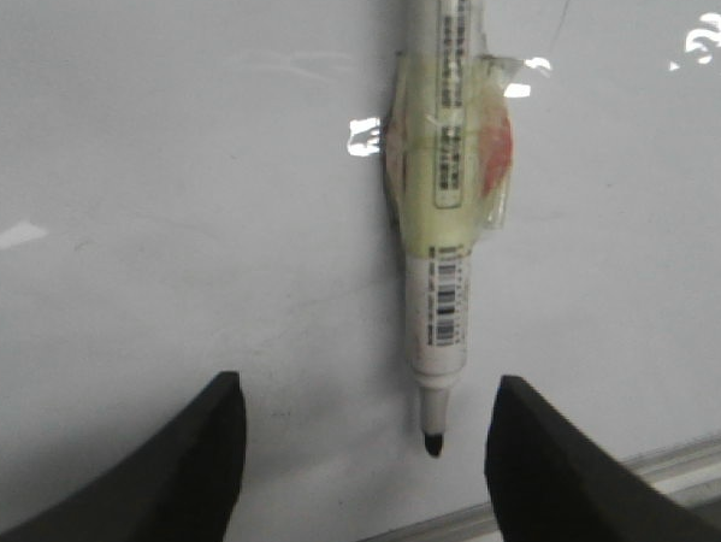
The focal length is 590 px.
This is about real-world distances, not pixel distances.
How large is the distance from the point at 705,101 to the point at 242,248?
4.88 inches

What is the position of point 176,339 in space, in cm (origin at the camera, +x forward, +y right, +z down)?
(15.4, -4.7, 1.7)

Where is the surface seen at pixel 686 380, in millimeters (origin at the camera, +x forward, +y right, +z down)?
(176, 96, 32)

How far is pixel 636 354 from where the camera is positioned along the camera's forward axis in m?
0.172

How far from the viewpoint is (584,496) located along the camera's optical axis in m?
0.075

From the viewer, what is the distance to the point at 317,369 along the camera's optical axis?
162mm

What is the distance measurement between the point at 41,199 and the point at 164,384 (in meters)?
0.055

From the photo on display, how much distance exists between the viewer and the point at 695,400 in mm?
179

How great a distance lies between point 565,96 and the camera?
146 millimetres

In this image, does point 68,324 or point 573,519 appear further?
point 68,324

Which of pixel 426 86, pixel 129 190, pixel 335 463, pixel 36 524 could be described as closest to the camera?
pixel 36 524

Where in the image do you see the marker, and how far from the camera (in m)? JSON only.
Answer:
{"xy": [445, 212], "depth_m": 0.123}

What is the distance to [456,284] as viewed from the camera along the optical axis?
130mm

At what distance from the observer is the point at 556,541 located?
8.1 cm

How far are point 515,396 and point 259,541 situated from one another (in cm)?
10.9

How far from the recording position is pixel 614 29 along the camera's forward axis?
143mm

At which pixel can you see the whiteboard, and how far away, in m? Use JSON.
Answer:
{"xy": [164, 223], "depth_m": 0.145}

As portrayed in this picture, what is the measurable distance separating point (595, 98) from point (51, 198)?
13.4cm
